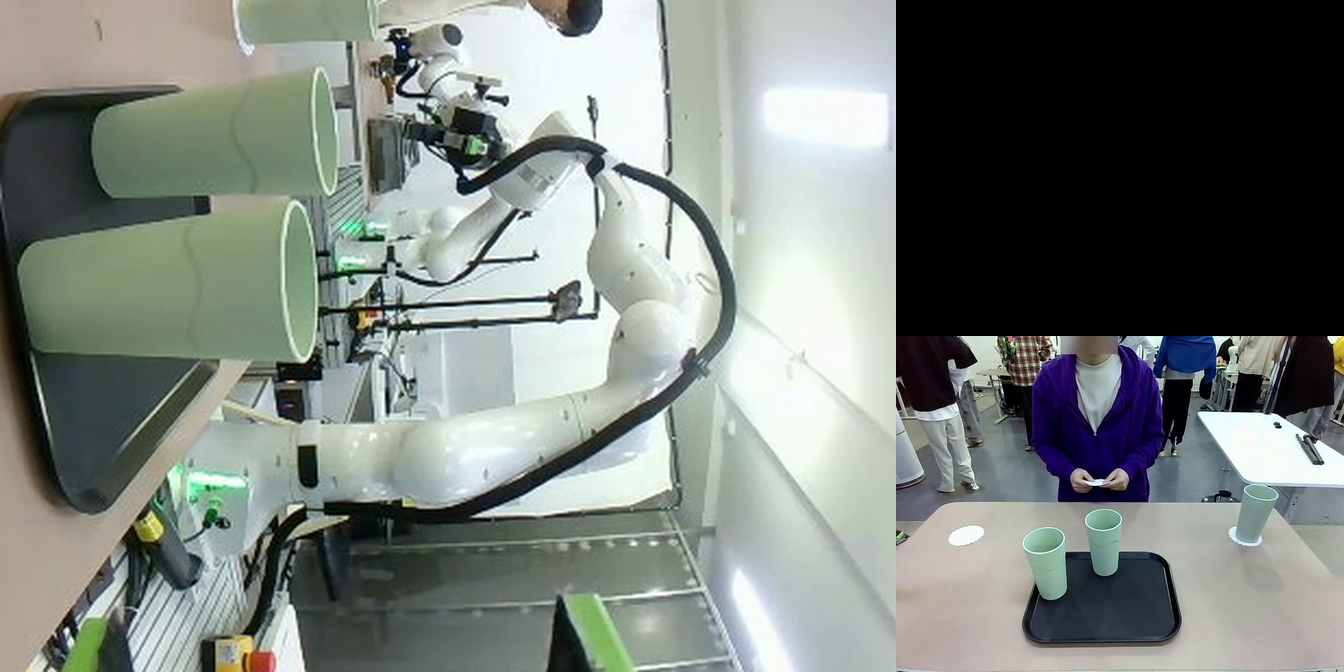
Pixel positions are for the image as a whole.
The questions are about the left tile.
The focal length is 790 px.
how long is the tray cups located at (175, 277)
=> 6.5 in.
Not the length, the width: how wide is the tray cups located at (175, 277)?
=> 2.8 in.
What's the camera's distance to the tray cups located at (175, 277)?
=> 15.1 in.
